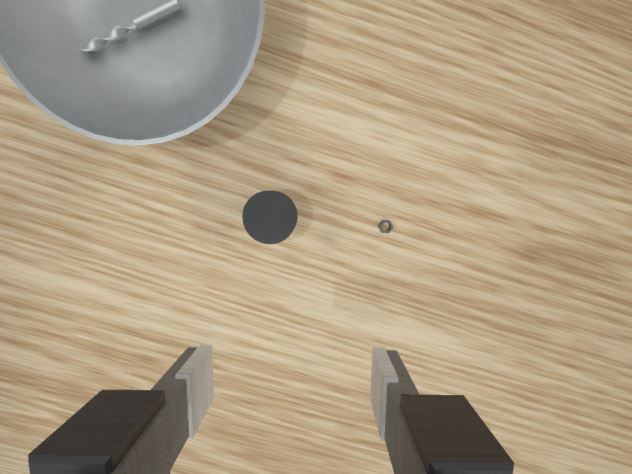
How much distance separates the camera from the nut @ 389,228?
21.0 centimeters.

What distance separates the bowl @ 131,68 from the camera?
19.0 centimeters.

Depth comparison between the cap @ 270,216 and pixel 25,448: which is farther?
Pixel 25,448.

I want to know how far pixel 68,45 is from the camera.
18.1 centimeters.

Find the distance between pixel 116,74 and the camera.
19.0 centimeters.

